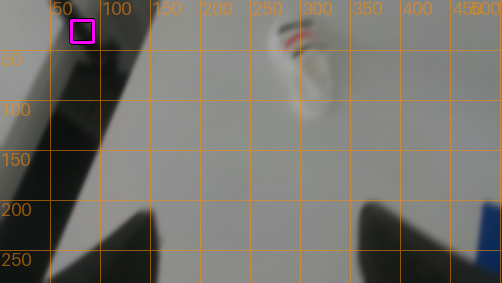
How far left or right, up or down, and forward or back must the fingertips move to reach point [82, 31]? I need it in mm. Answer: 196 millimeters left, then 36 millimeters up, then 330 millimeters forward
